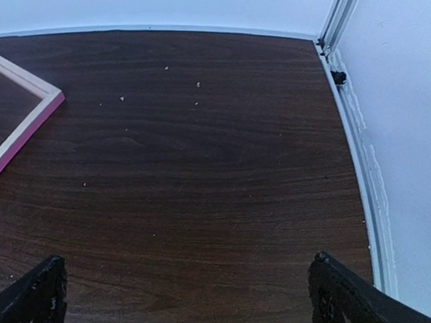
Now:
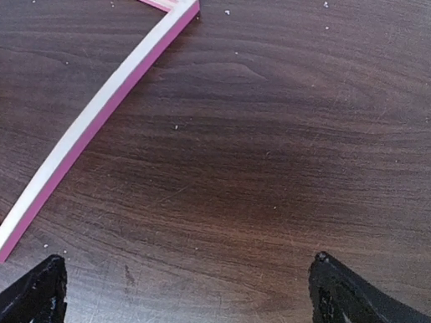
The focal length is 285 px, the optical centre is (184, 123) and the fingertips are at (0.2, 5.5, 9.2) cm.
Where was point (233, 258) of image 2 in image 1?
[128, 272]
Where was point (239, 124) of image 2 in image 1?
[127, 180]
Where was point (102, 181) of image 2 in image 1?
[35, 223]
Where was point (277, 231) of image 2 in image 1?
[157, 251]
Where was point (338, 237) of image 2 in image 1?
[205, 253]
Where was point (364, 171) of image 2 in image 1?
[222, 206]
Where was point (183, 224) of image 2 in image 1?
[92, 250]
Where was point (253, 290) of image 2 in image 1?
[145, 294]
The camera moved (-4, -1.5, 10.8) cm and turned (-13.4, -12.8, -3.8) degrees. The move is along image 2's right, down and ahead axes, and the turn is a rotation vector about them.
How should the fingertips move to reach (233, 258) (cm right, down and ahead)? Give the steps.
In image 1: (128, 272)
Lens distortion: too large to triangulate
Depth by eye: about 19.6 cm
Right of the camera: about 3.8 cm
Down from the camera: about 10.2 cm
Offset = (right, down, depth) - fingertips = (3.8, 10.2, 19.6) - (0.2, 5.5, 9.2) = (3.6, 4.7, 10.4) cm
Between the fingers? no
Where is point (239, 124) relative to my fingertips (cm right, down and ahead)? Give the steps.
In image 1: (127, 180)
Lens distortion: too large to triangulate
Depth by eye: about 23.4 cm
Right of the camera = (x - centre x) * depth / focal length = (239 - 184) * 23.4 / 285 = 4.5 cm
Down from the camera = (y - centre y) * depth / focal length = (124 - 123) * 23.4 / 285 = 0.1 cm
Offset = (right, down, depth) - fingertips = (4.5, 0.1, 23.4) - (0.2, 5.5, 9.2) = (4.3, -5.4, 14.2) cm
Between the fingers? no
